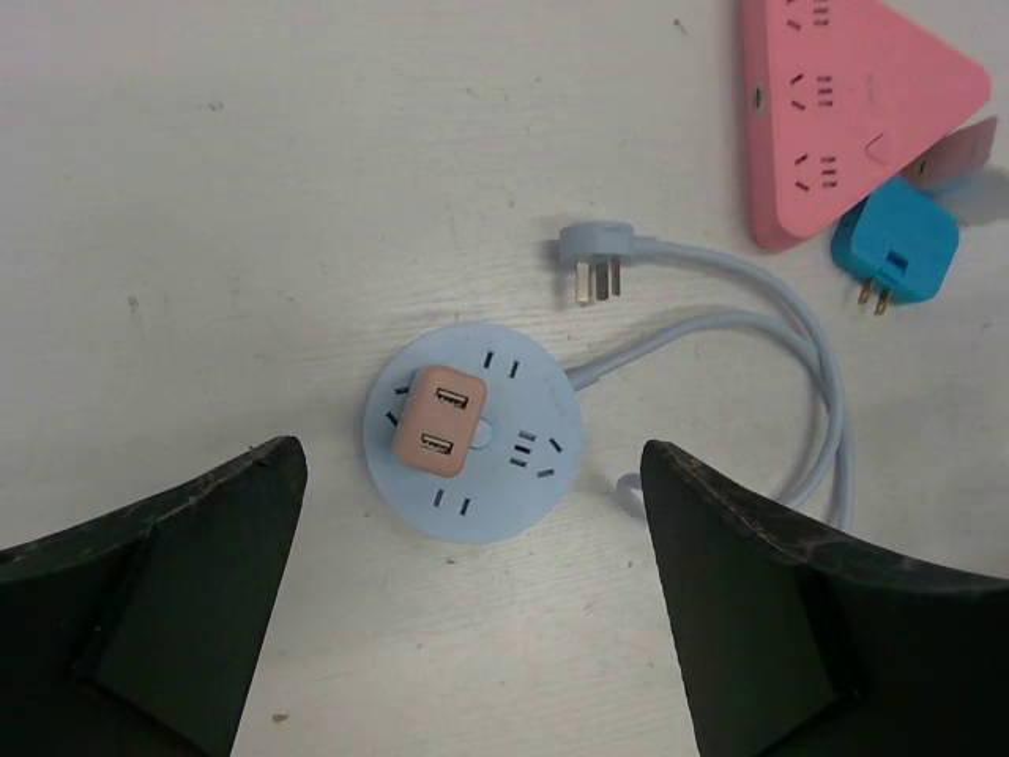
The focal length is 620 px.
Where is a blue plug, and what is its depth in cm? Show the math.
Pixel: (894, 243)
Endpoints: (860, 279), (945, 211)
Size in the image = √((945 - 860)² + (279 - 211)²) = 109 px
Physical size ≈ 6.2 cm
Depth = focal length · physical size / size in the image = 620 · 6.2 / 109 = 35.3 cm
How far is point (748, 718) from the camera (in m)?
0.087
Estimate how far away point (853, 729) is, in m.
0.066
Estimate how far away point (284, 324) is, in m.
0.292
